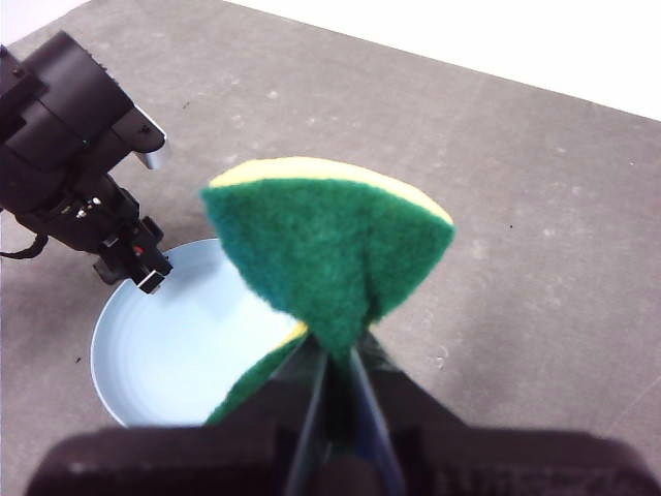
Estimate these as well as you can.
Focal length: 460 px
dist the plate at (176, 341) to pixel (132, 365), in millimeters?
40 millimetres
dist pixel (557, 358) to the cloth at (325, 243), in millimeters?
395 millimetres
dist pixel (218, 218) to pixel (472, 59), in millimeters?
697 millimetres
dist pixel (20, 22) to pixel (2, 373), in millimeters?
637 millimetres
farther from camera: the cloth at (325, 243) than the plate at (176, 341)? Yes or no?
no
From the viewpoint of this shot, is pixel (218, 218) under 200 millimetres away? Yes or no?
yes
Given pixel (557, 358) and pixel (20, 22), return the one farther from the camera.
pixel (20, 22)
As seen in the photo, which lies farther from the camera: pixel (2, 373) or pixel (472, 59)?
pixel (472, 59)
